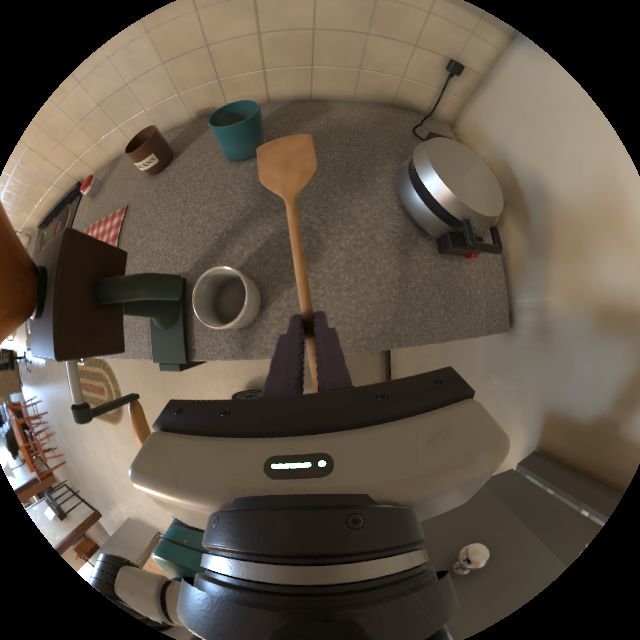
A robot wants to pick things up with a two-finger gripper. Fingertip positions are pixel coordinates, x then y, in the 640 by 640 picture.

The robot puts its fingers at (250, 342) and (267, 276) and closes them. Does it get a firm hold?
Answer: No

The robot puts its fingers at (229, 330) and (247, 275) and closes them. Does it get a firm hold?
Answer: Yes

